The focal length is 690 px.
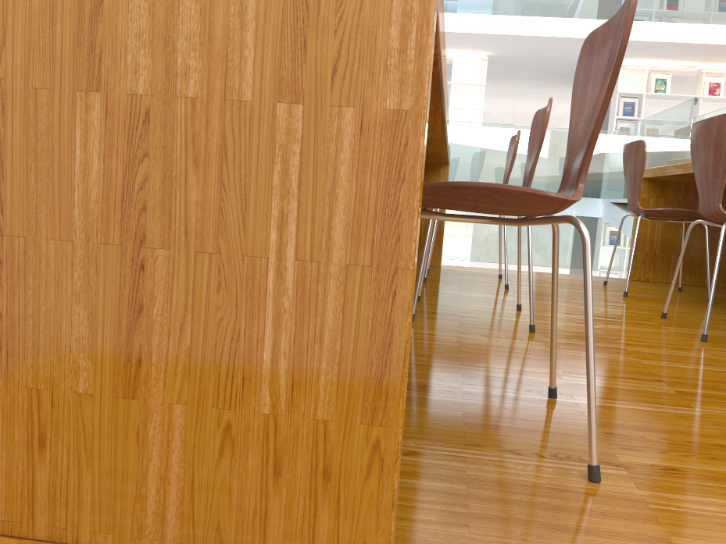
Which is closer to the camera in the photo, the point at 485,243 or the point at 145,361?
the point at 145,361

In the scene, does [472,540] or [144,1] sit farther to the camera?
[472,540]

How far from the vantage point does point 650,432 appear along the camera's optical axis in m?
1.20

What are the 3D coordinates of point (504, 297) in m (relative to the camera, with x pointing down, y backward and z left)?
(0.10, -2.75, -0.56)

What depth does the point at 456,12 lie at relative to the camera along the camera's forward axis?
8317mm

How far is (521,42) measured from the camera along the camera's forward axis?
8.51 metres

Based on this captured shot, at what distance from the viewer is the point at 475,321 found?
2.16m

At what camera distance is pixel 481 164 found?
3.82 metres

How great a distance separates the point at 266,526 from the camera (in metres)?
0.68

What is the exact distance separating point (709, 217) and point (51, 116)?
2163 millimetres

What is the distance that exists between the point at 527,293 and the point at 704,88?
7713 mm

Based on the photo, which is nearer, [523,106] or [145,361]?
[145,361]

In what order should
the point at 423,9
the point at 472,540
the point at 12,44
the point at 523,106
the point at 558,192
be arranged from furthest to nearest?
the point at 523,106, the point at 558,192, the point at 472,540, the point at 12,44, the point at 423,9

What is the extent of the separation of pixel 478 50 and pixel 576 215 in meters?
5.93

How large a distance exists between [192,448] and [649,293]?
2.99 m

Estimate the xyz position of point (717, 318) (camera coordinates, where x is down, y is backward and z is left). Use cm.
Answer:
(18, -259, -133)

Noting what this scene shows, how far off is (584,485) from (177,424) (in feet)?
1.88

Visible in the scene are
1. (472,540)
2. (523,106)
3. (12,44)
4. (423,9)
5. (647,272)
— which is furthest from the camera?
(523,106)

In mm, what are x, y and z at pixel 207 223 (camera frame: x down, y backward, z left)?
(-45, -652, 146)

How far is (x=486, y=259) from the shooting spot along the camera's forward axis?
153 inches

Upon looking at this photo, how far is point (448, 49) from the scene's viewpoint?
923 cm

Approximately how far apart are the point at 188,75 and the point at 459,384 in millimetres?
955

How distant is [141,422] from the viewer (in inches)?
26.9
